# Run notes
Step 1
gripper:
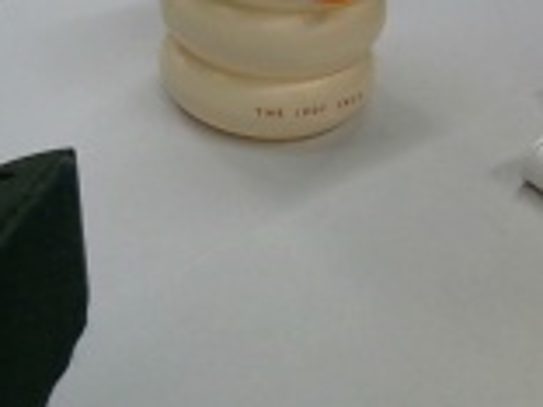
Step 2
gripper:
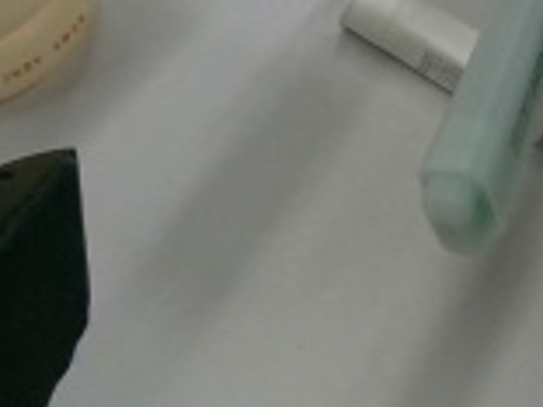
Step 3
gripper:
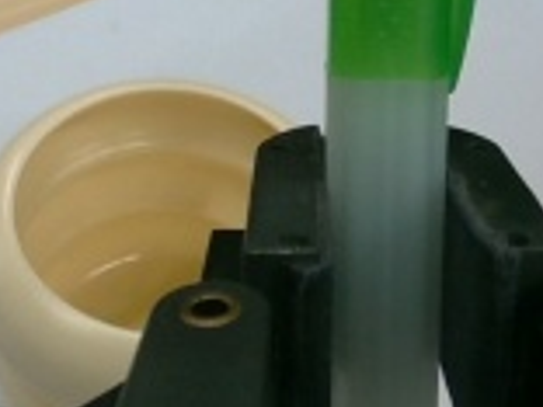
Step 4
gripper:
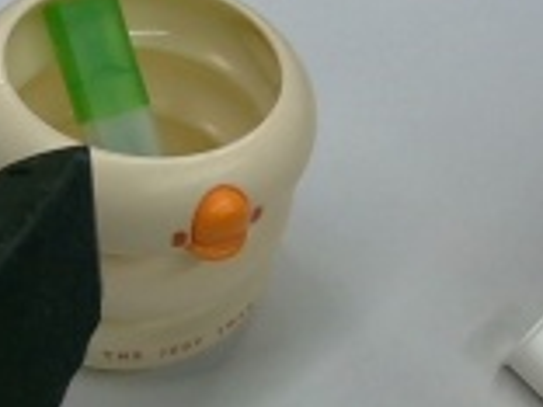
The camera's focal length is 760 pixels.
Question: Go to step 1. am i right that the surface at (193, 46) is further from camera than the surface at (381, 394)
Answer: yep

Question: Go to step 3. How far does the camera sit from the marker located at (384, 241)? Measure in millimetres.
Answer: 85 millimeters

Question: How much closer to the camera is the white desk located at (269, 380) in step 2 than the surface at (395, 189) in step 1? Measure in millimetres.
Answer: 85 millimeters

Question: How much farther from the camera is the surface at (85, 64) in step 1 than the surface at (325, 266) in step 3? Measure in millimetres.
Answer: 300 millimeters

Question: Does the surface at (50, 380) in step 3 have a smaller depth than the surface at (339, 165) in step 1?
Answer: yep

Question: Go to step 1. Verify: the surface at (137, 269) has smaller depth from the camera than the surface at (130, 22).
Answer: yep

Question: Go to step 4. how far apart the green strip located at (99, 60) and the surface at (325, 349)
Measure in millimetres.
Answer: 130 millimeters

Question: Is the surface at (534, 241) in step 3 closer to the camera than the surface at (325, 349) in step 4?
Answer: yep

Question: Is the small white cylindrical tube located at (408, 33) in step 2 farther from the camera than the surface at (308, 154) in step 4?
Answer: yep

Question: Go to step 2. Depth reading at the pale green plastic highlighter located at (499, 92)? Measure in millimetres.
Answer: 157 millimeters

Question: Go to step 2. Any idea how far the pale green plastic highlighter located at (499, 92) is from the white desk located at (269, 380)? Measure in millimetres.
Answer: 121 millimeters

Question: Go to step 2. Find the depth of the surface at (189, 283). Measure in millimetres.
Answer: 247 millimeters

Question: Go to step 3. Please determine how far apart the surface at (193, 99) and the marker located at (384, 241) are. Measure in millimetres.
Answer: 144 millimeters

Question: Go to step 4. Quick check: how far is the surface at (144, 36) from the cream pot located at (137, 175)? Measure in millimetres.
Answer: 81 millimeters

